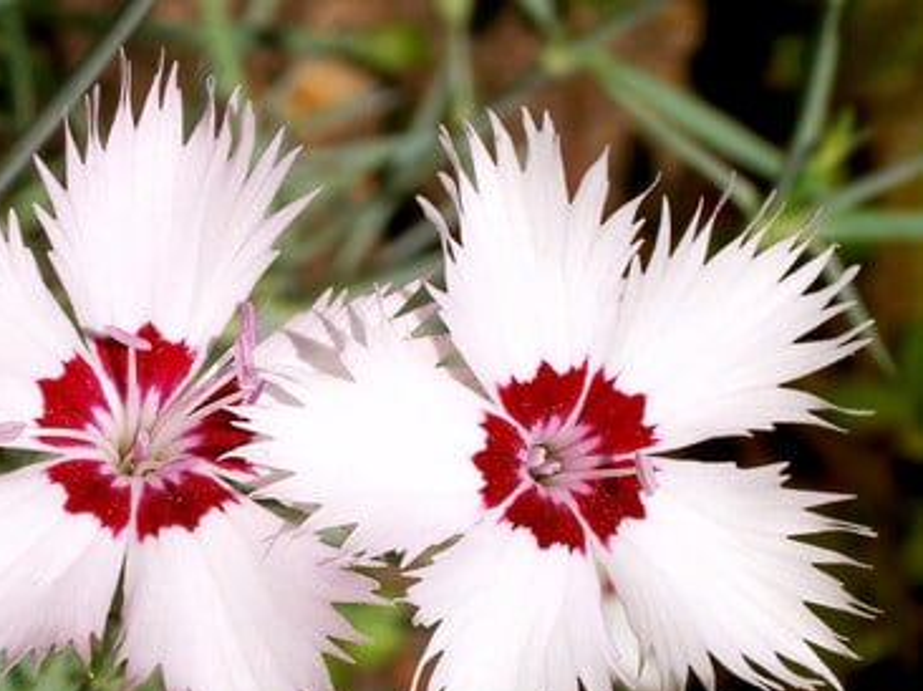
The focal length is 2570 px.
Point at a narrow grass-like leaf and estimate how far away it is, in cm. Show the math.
Pixel: (689, 114)
Opposite edges: (588, 61), (780, 167)
Apparent size = √((780 − 588)² + (167 − 61)²) = 219 px
Physical size ≈ 1.8 cm
Depth = focal length × physical size ÷ apparent size = 2570 × 1.8 ÷ 219 = 21.1 cm
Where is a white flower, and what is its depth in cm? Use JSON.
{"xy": [89, 432], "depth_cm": 15.5}
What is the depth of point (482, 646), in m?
0.151
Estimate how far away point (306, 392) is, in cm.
14.8
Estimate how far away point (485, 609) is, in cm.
15.1
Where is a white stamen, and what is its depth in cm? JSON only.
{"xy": [245, 354], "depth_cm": 14.8}
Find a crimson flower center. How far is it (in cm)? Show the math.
Pixel: (139, 435)
Opposite edges: (69, 361), (213, 508)
Apparent size = √((213 − 69)² + (508 − 361)²) = 206 px
Physical size ≈ 1.2 cm
Depth = focal length × physical size ÷ apparent size = 2570 × 1.2 ÷ 206 = 15.0 cm
